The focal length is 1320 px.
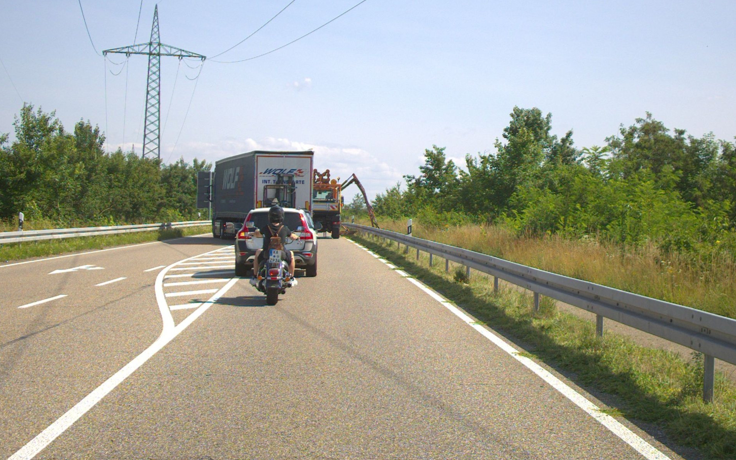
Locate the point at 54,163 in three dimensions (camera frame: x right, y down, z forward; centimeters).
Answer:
(-1440, -302, 6072)

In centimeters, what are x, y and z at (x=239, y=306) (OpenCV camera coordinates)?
(-197, 116, 2025)

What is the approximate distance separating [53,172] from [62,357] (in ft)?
163

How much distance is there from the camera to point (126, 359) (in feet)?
42.9

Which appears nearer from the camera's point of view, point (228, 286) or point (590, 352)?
point (590, 352)

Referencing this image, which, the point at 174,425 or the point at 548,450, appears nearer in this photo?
the point at 548,450

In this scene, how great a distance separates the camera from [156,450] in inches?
325

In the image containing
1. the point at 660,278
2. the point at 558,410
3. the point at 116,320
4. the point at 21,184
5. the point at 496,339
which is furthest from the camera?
the point at 21,184

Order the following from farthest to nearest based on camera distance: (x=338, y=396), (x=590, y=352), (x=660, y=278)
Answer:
(x=660, y=278) > (x=590, y=352) > (x=338, y=396)

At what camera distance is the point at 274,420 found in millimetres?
9384

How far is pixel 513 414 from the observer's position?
32.4ft

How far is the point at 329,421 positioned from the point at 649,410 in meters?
2.42

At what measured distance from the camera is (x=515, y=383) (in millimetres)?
11599

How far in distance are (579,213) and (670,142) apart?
1640cm

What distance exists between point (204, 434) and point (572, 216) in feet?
114

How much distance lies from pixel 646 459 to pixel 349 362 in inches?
205

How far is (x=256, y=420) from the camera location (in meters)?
9.45

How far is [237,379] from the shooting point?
38.3 ft

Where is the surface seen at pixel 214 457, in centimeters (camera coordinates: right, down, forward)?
(-93, 138, 805)

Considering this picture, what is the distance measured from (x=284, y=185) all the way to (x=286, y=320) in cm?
3869

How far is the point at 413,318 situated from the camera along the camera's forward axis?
18.5 meters

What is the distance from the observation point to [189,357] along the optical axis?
13.3 m

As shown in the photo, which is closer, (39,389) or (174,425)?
(174,425)
